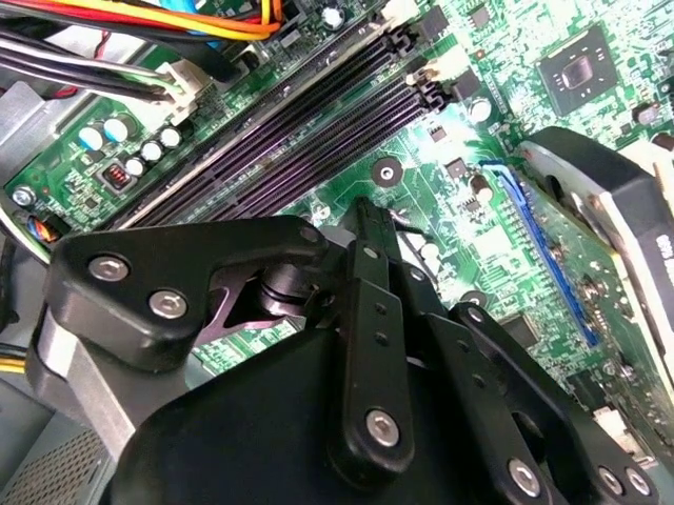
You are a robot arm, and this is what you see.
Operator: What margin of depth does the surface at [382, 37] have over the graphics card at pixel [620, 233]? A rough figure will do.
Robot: 4 cm.
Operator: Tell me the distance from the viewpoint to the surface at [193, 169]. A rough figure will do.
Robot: 12 cm.
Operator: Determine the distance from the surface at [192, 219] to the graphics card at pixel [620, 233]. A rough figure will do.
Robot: 14 cm.
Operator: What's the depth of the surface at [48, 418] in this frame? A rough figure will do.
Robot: 24 cm.
